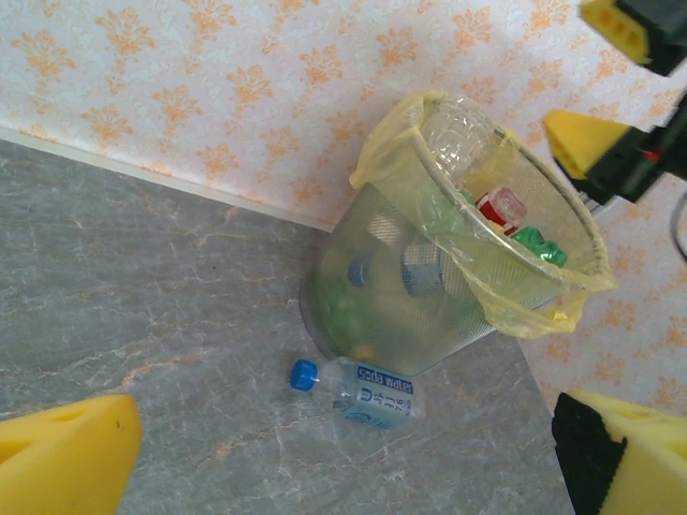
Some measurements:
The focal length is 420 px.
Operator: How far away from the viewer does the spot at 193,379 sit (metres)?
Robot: About 0.431 metres
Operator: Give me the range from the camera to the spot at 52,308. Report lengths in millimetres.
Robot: About 401 millimetres
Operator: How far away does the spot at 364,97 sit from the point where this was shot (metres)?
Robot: About 0.566 metres
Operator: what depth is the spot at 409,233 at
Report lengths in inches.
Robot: About 15.5 inches
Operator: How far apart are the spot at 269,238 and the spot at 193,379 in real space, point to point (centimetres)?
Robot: About 24.2 centimetres
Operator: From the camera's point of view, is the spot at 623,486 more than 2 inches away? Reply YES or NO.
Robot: YES
